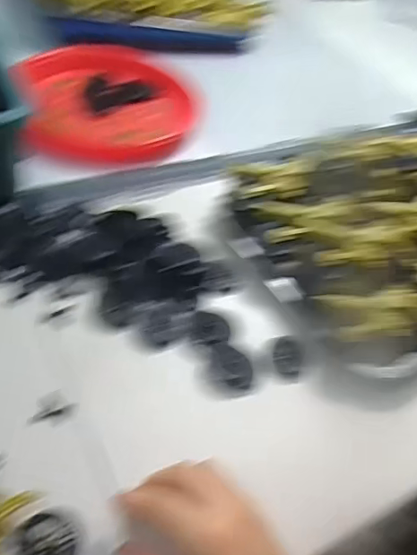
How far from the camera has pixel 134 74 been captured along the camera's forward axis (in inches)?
27.30

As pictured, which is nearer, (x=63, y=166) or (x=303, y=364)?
(x=303, y=364)

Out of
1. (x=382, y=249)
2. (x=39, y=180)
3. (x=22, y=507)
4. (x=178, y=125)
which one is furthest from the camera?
(x=178, y=125)

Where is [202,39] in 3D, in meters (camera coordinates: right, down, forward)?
(-0.010, -0.388, 0.821)

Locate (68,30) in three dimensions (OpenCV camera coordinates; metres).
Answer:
(-0.205, -0.362, 0.744)

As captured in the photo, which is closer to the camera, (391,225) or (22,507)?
(22,507)

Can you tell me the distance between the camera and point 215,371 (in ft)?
1.33

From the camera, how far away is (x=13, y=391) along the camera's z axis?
1.227 ft

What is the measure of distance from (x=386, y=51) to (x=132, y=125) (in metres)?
0.81

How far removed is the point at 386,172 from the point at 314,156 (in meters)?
0.08

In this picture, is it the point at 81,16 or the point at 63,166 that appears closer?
the point at 63,166

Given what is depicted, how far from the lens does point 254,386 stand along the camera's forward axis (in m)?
0.40

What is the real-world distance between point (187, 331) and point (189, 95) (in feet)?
1.30

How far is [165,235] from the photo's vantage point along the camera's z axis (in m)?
0.50

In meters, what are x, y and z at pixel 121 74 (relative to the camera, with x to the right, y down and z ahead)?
(-0.119, -0.277, 0.691)

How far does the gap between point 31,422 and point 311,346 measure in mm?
232

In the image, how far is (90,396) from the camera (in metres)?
0.38

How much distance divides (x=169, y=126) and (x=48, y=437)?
0.45 m

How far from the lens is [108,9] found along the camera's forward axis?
74.6cm

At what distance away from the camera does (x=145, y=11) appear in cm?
76.5

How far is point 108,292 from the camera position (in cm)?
43.9

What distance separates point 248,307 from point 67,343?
0.16 m

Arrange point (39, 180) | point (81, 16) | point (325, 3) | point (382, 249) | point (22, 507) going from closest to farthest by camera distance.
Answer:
point (22, 507)
point (382, 249)
point (39, 180)
point (81, 16)
point (325, 3)
